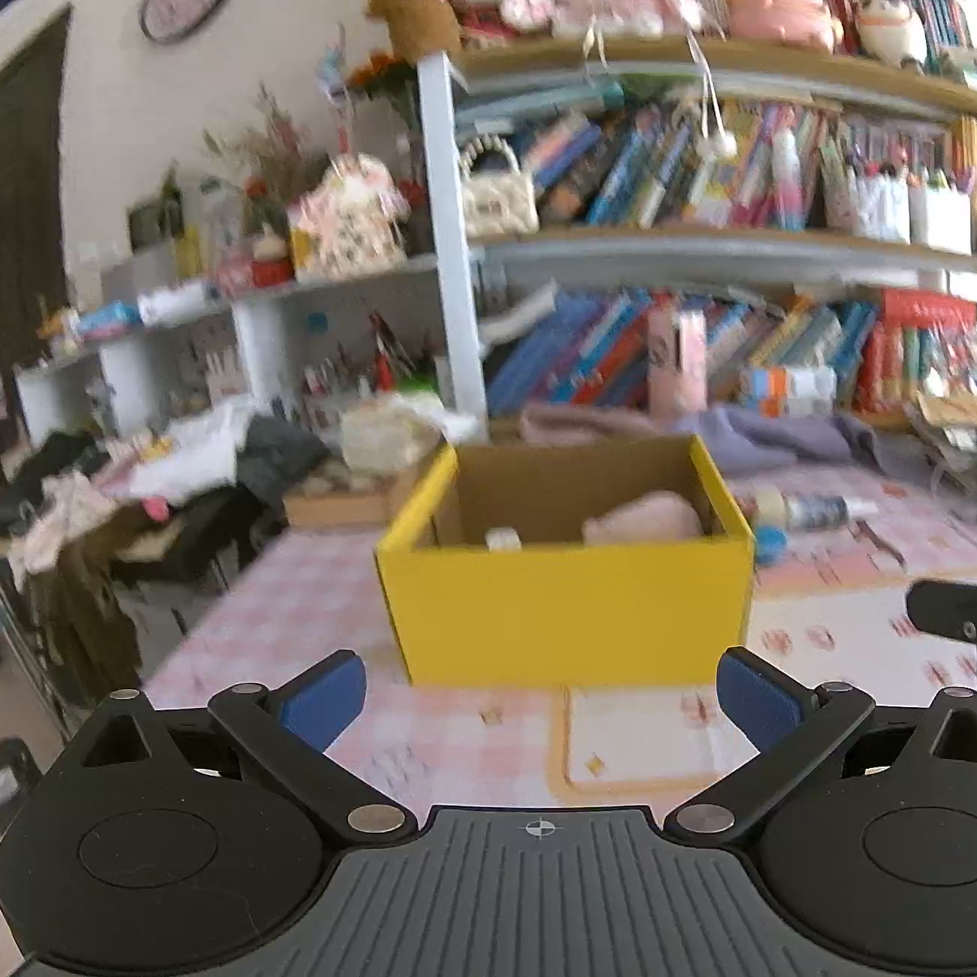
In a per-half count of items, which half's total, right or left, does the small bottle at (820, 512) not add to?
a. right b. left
b.

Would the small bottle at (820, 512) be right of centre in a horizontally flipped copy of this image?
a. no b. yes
a.

